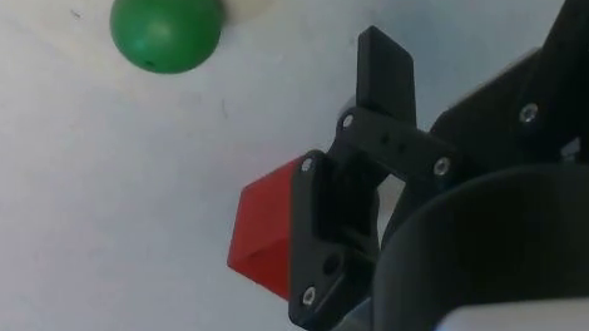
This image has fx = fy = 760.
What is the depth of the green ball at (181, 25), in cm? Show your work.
True size ≈ 4.3 cm
Edges: (115, 2), (218, 39)
Apparent size = √((218 - 115)² + (39 - 2)²) = 109 px
Depth = focal length × true size / apparent size = 760 × 4.3 / 109 = 30.0 cm
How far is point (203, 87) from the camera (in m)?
0.38
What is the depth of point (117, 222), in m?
0.46
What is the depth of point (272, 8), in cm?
34.4
